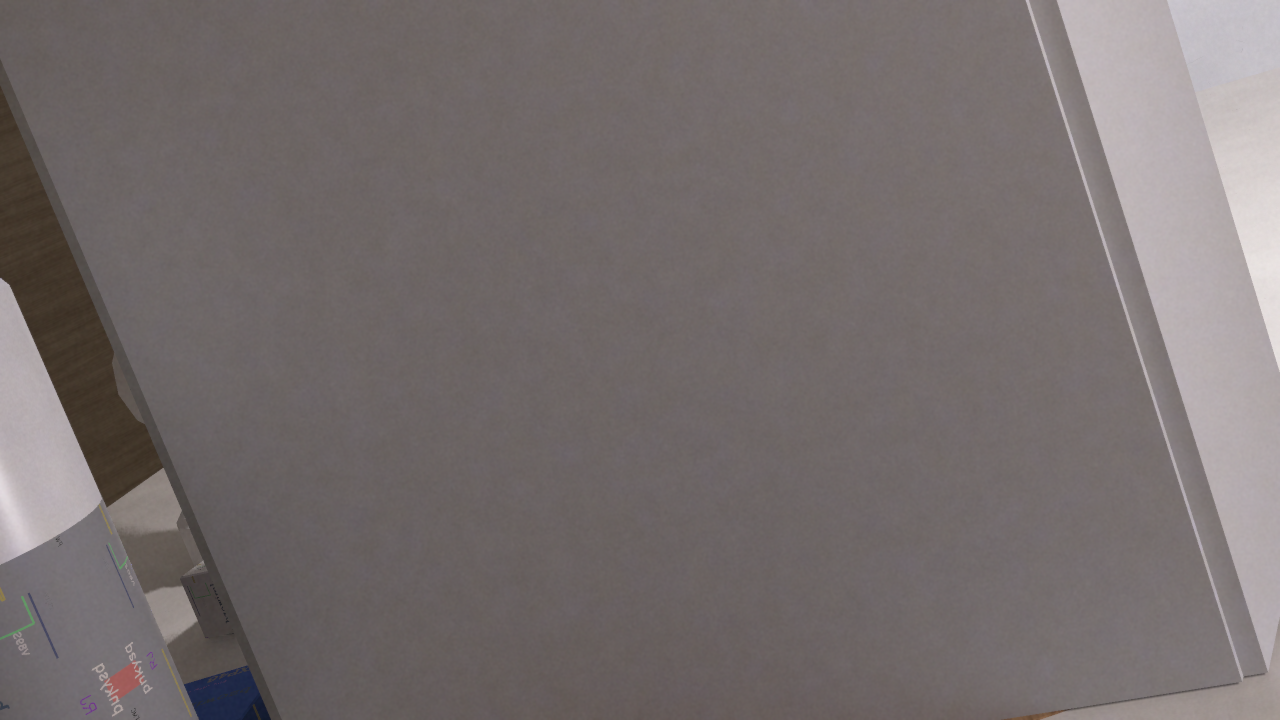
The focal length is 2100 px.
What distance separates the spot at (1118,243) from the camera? ~0.606 meters
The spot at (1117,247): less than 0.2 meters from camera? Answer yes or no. no
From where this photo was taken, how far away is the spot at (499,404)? ~0.696 meters
